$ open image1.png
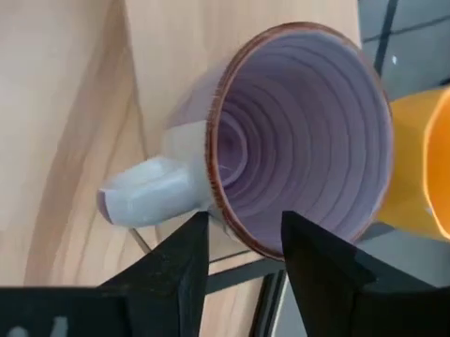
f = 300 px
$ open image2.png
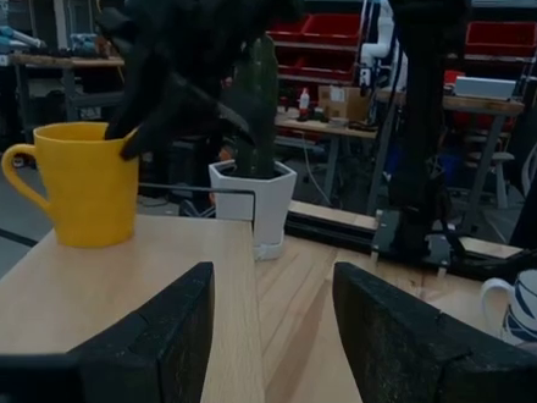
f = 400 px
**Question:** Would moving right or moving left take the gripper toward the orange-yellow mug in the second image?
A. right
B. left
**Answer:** B.

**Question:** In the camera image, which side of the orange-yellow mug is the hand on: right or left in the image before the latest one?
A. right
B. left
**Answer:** B.

